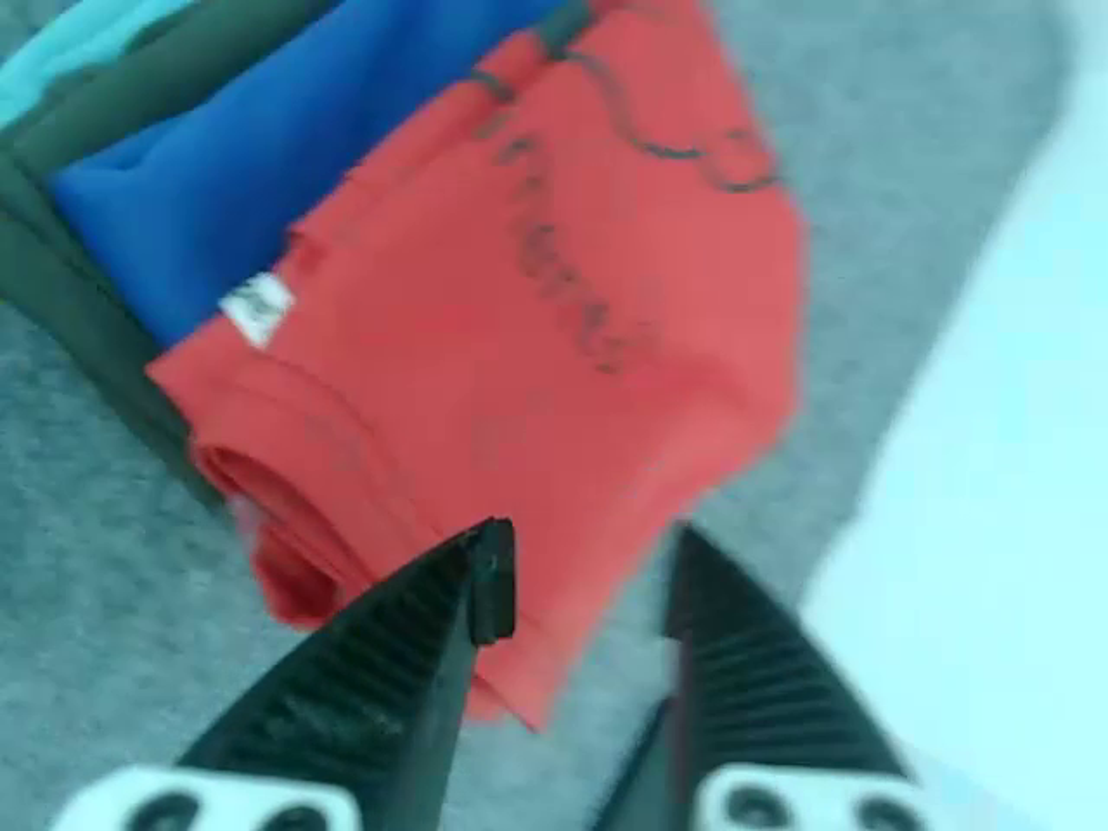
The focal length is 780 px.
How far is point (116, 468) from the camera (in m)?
0.196
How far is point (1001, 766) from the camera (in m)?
0.389
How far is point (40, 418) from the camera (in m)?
0.183
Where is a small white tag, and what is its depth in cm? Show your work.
Pixel: (257, 310)
Endpoints: (242, 286), (277, 327)
Size in the image = √((277 − 242)² + (327 − 286)²) = 54 px
Real size ≈ 1.0 cm
Depth = focal length × real size / size in the image = 780 × 1.0 / 54 = 14.4 cm
